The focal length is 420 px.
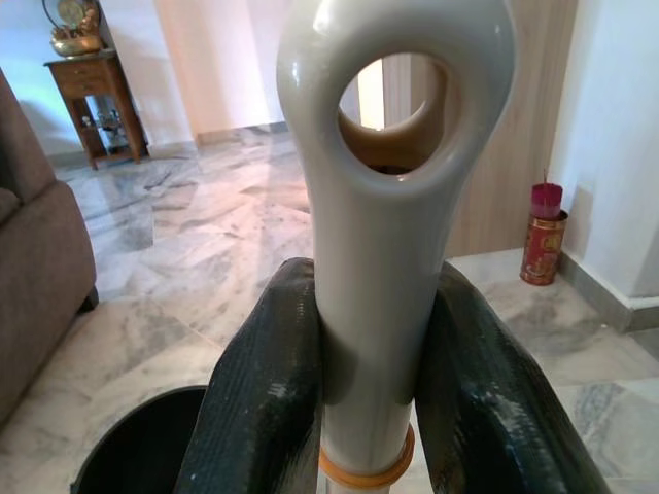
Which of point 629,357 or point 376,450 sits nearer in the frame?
point 376,450

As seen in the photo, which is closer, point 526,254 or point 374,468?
point 374,468

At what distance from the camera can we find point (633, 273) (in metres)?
1.041

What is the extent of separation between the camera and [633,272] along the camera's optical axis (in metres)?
1.041

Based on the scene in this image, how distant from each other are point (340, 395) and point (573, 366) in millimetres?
1149

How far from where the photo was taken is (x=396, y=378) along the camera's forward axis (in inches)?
2.98

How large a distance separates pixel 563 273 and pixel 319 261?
1437mm

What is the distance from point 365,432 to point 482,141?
6.1cm

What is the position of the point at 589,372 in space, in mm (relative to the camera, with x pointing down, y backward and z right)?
(308, -1009, 621)

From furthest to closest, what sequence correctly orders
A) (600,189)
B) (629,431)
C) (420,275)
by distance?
(600,189) → (629,431) → (420,275)

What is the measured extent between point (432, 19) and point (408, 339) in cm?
5.1

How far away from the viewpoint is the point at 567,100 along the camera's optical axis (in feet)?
3.912

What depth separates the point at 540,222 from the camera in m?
1.196

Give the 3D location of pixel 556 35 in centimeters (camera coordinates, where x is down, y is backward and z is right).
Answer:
(-56.3, -112.0, 60.0)

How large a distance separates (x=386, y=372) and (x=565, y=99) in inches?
54.08

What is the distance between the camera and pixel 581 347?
42.21 inches

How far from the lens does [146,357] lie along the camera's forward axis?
4.034ft

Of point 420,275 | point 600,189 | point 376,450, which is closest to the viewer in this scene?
point 420,275

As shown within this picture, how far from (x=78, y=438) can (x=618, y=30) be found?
161.3cm

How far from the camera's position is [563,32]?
44.02 inches

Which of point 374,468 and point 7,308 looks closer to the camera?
point 374,468

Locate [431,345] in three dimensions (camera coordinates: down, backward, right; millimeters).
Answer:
(18, -73, 17)

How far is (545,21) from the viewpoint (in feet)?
3.603
